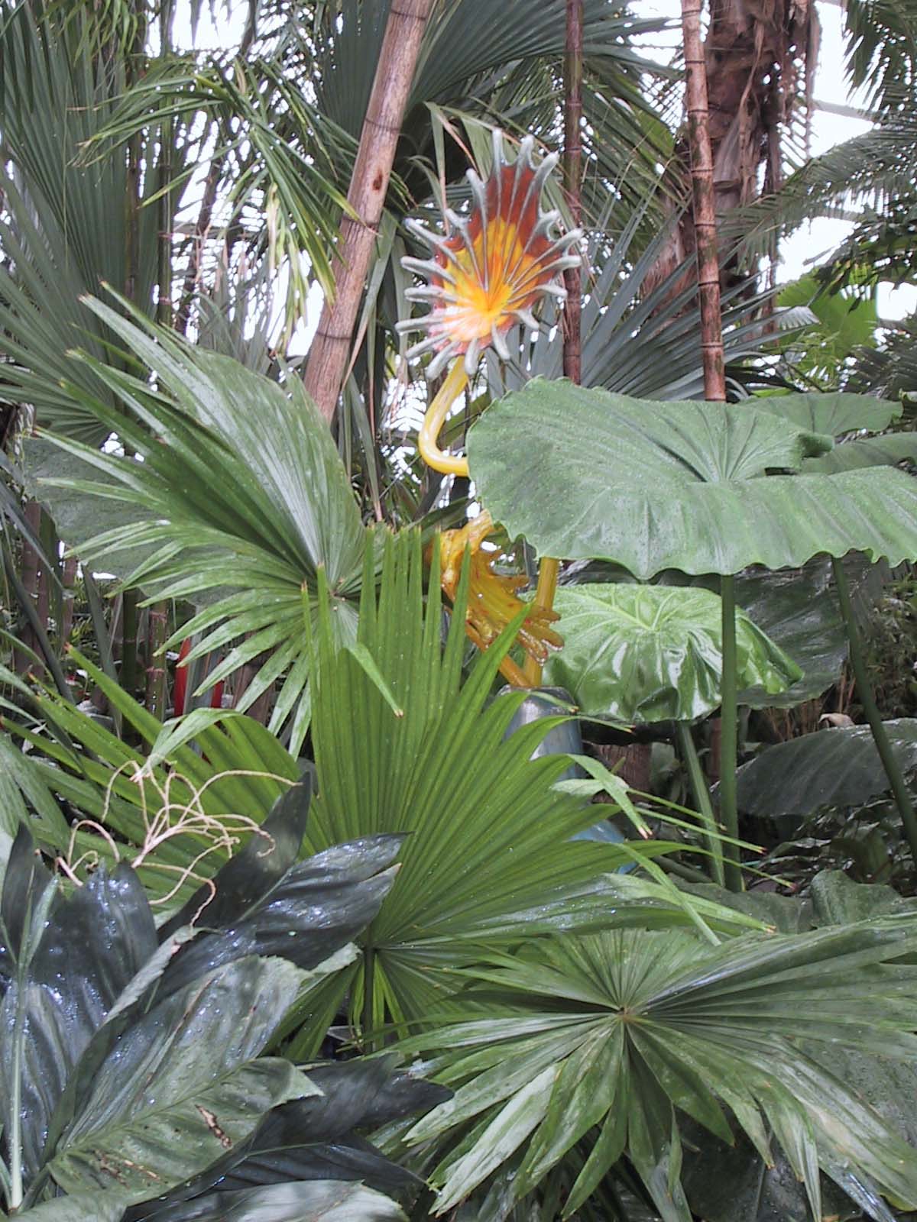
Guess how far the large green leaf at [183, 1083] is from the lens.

About 2.09 meters.

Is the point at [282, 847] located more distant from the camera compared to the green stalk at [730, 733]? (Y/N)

N.

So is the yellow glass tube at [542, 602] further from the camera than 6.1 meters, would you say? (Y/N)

N.

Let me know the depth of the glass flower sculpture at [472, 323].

About 3.02 meters.

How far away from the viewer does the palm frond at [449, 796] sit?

About 2.52 meters.

